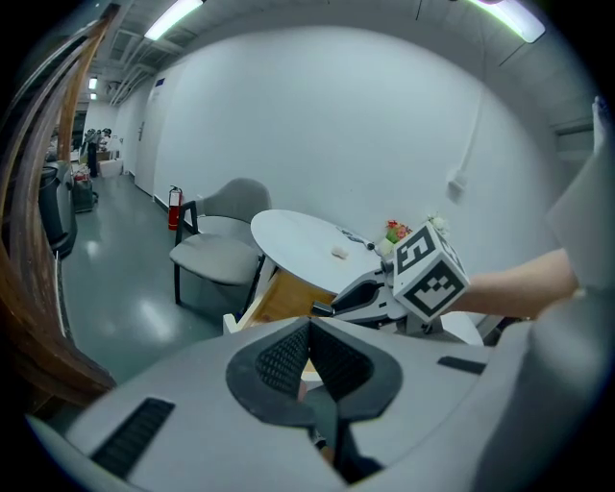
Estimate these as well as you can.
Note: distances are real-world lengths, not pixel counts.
pixel column 328, row 335 / pixel column 388, row 252 distance: 29.6 inches
depth at pixel column 299, row 177: 33.2 inches
pixel column 355, row 124 compared to pixel column 328, row 335, nearer: Pixel column 328, row 335
distance from camera to pixel column 388, row 252: 27.7 inches
